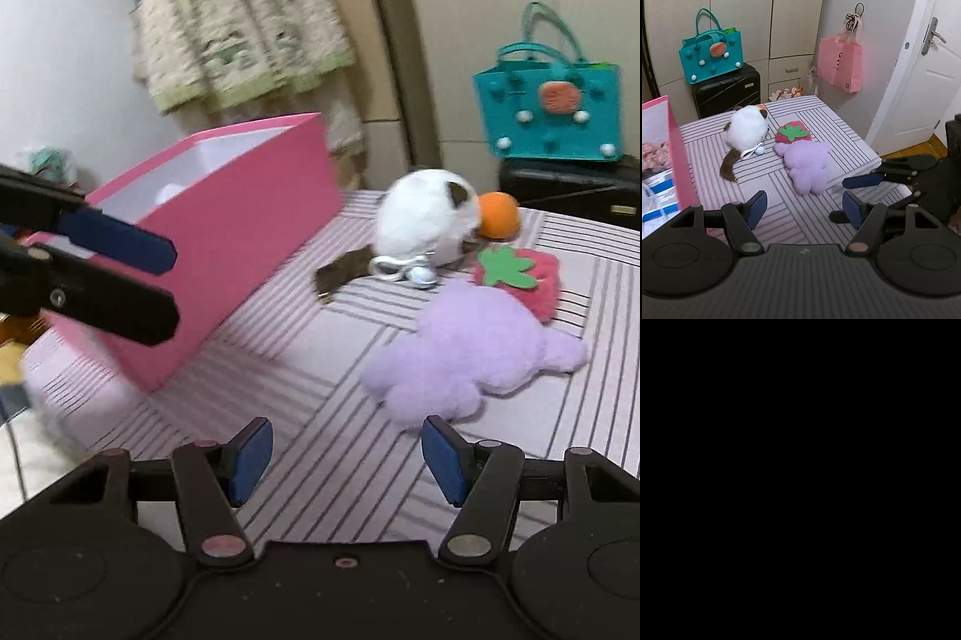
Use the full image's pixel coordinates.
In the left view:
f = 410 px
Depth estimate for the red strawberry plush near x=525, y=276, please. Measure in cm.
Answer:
The red strawberry plush near x=525, y=276 is at a depth of 23.1 centimetres.
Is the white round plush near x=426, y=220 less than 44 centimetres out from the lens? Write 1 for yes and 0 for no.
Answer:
1
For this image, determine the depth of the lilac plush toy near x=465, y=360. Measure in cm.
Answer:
From where the picture was taken, the lilac plush toy near x=465, y=360 is about 20.0 centimetres away.
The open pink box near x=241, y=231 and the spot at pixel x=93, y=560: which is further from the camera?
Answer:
Of the open pink box near x=241, y=231 and the spot at pixel x=93, y=560, the more distant from the viewpoint is the open pink box near x=241, y=231.
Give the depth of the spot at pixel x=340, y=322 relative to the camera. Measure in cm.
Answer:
The spot at pixel x=340, y=322 has a depth from the camera of 29.7 centimetres.
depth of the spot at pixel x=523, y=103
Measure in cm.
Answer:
The camera sees the spot at pixel x=523, y=103 at a depth of 68.7 centimetres.
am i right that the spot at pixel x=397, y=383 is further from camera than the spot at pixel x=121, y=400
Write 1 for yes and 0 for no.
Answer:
0
